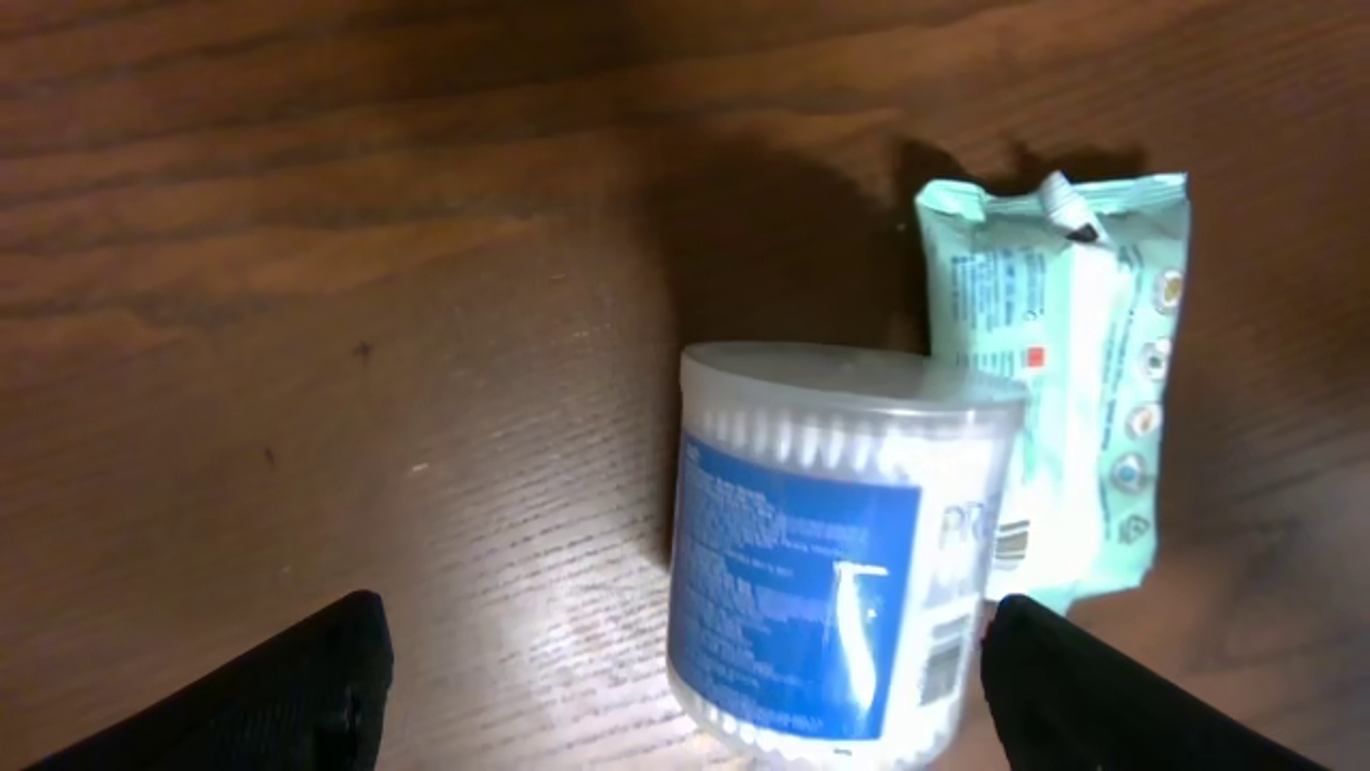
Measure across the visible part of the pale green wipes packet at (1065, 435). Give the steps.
Physical size ~ 12.4 cm
Edges: (1051, 176), (1074, 598)
Apparent size = sqrt((1074 - 1051)**2 + (598 - 176)**2) = 423 px
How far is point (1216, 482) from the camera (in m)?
0.23
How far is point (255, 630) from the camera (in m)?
0.19
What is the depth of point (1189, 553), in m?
0.24
